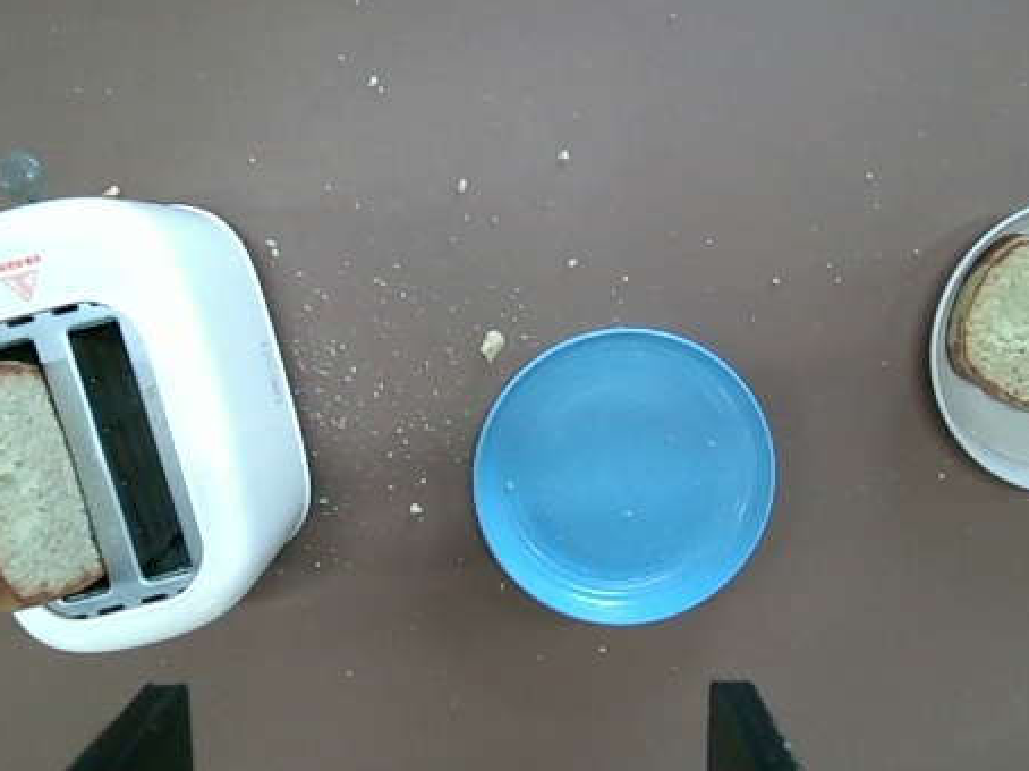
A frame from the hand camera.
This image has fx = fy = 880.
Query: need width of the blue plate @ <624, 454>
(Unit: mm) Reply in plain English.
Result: The physical width of the blue plate @ <624, 454> comes out to 197 millimetres.
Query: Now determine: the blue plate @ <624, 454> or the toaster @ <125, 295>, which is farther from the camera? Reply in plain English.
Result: As for the blue plate @ <624, 454> and the toaster @ <125, 295>, the farther away is the blue plate.
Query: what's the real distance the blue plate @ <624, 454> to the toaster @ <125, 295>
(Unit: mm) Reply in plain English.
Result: distance from the blue plate @ <624, 454> to the toaster @ <125, 295> is roughly 325 millimetres
